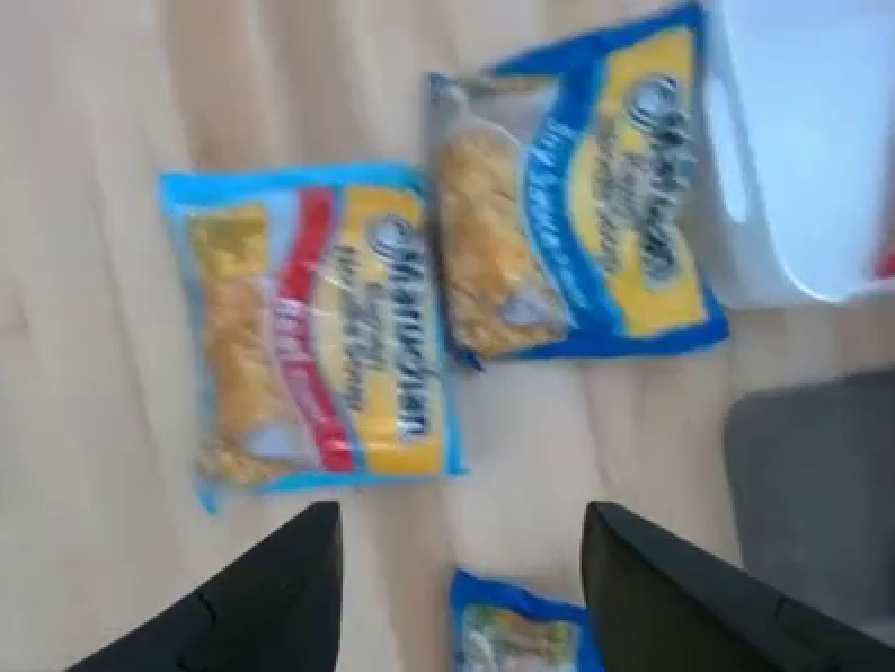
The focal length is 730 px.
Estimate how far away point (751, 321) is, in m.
0.354
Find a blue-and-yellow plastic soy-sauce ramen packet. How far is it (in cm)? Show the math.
Position in the image: (560, 127)
Edge pixels: (435, 197), (691, 178)
Size in pixels = sqrt((691 - 435)**2 + (197 - 178)**2) = 257 px
True size ~ 10.4 cm
Distance = focal length * true size / size in pixels = 730 * 10.4 / 257 = 29.5 cm
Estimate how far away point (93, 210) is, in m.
0.330
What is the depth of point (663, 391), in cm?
35.1
